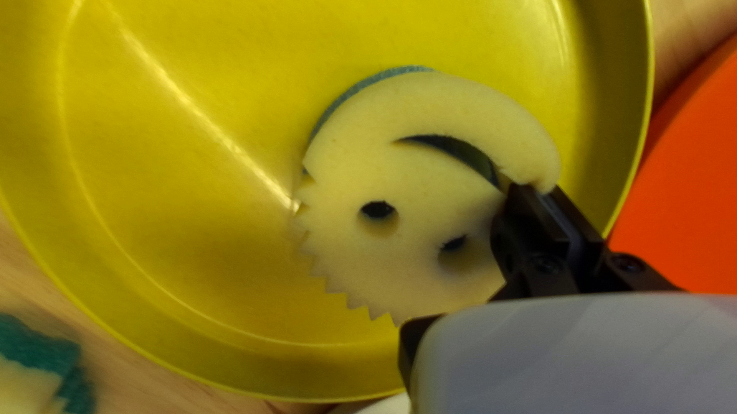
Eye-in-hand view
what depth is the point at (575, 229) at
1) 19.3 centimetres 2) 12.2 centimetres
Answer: 2
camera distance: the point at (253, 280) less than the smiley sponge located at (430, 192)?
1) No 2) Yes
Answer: 1
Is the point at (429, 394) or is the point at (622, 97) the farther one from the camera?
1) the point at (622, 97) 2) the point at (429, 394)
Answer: 1
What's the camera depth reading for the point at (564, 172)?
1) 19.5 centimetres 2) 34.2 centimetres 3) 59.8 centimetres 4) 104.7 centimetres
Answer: 1
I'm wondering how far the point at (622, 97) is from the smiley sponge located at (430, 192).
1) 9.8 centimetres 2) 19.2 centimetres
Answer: 1
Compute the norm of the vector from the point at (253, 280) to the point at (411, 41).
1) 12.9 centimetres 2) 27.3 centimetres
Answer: 1
